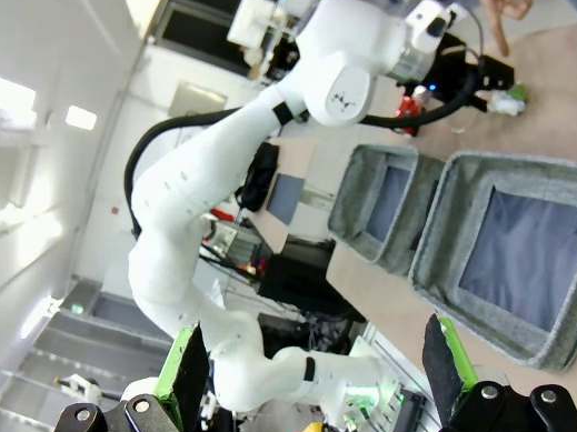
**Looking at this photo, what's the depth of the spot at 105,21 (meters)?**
3.850 m.

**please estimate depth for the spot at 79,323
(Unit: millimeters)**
4862 mm.

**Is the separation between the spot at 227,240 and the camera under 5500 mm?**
Yes.

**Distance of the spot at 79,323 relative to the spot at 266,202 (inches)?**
152.8 in.

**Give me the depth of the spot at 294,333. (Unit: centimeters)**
293.1 cm.

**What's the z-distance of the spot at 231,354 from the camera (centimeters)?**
79.7 cm.

